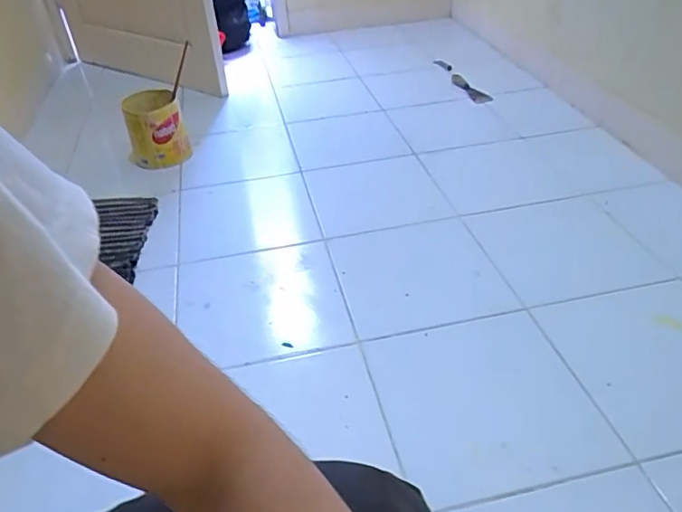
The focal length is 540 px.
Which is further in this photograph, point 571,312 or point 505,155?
point 505,155

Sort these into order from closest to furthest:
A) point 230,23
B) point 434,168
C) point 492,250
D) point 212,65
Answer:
point 492,250 < point 434,168 < point 212,65 < point 230,23

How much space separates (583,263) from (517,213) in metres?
0.173

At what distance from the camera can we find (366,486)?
0.357m

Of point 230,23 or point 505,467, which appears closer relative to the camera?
point 505,467

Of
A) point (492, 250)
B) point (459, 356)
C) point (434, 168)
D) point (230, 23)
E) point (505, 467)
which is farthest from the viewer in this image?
point (230, 23)

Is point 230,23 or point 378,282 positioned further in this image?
point 230,23

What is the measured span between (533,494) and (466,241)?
55.3 centimetres

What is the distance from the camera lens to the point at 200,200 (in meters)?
1.318

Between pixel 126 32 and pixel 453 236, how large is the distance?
154.7 cm

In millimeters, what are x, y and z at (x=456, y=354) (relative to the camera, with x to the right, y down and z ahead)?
(185, 157, 867)

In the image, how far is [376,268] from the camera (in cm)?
112.1

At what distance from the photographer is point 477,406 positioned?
80.1 centimetres

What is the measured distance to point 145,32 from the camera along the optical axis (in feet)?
6.356

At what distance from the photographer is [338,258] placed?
1.131 metres

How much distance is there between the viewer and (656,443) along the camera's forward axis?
71.8cm

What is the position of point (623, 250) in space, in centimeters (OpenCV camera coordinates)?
(58.3, -1.2, 111.4)

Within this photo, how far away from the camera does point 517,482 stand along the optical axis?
0.688m

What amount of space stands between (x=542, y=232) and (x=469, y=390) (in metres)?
0.498

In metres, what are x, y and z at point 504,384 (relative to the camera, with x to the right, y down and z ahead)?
(0.247, 0.195, 0.818)

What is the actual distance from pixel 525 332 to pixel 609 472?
0.246 m

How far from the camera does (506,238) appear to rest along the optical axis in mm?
1195

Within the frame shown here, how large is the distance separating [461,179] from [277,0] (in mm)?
1477
